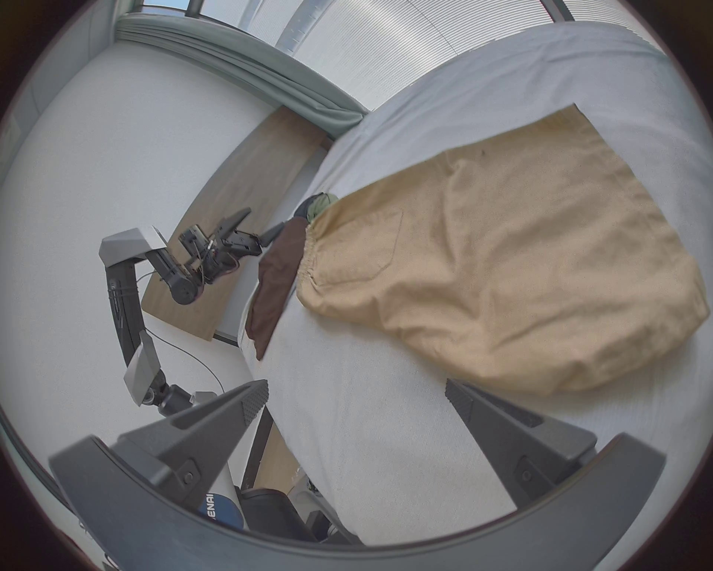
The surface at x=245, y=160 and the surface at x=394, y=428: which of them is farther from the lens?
surface at x=245, y=160
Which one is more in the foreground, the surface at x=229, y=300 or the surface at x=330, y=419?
surface at x=330, y=419
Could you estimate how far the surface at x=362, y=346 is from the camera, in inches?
8.7
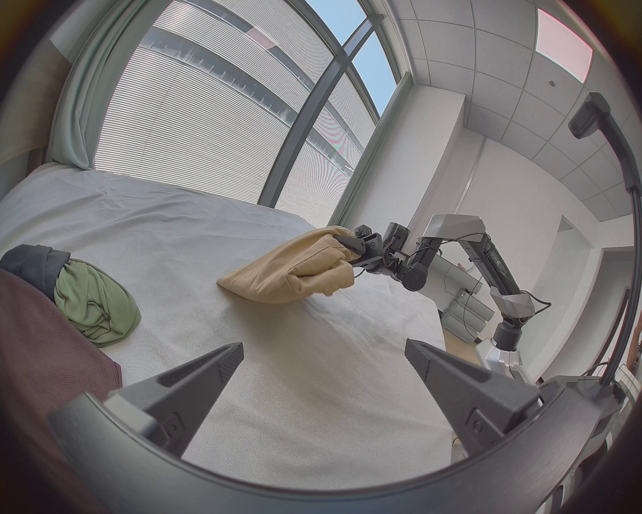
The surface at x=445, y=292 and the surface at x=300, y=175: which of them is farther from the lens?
surface at x=445, y=292
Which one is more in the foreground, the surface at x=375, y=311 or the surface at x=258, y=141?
surface at x=375, y=311
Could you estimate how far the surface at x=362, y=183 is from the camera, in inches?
82.4
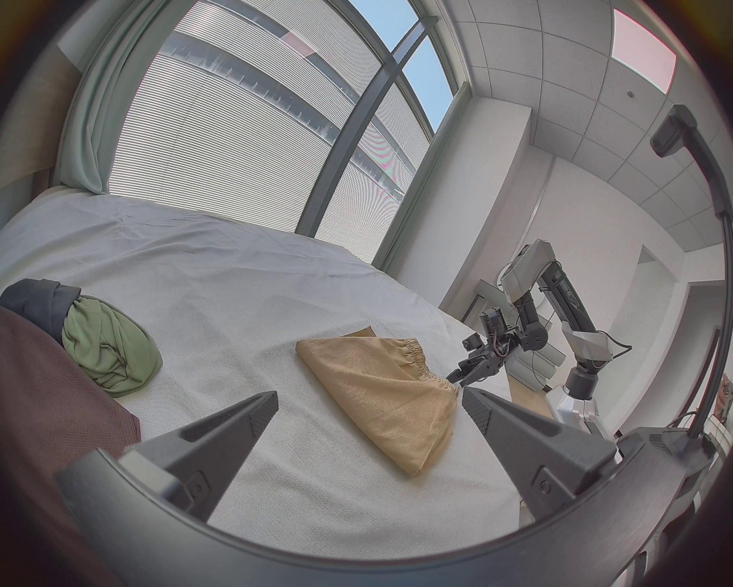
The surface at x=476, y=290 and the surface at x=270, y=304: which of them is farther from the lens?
surface at x=476, y=290
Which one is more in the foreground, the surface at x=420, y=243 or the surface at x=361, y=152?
surface at x=361, y=152
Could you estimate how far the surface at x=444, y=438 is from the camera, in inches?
9.9
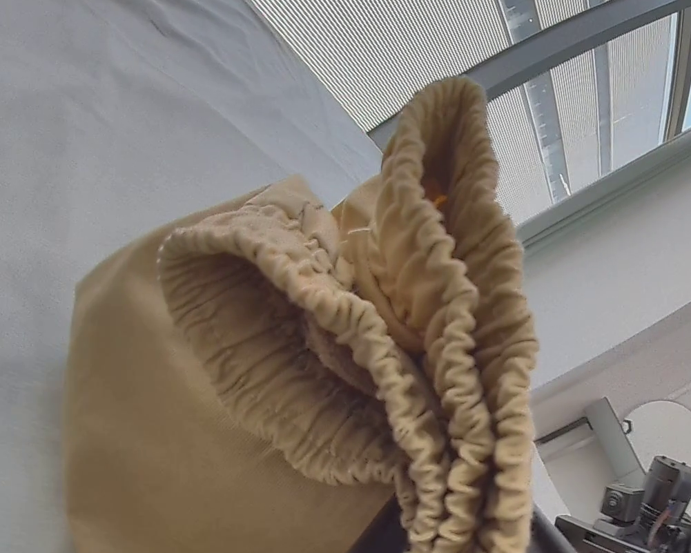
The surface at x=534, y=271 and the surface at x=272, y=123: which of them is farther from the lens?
surface at x=534, y=271
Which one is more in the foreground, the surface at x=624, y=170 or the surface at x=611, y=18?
surface at x=611, y=18
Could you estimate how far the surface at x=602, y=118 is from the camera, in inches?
55.8
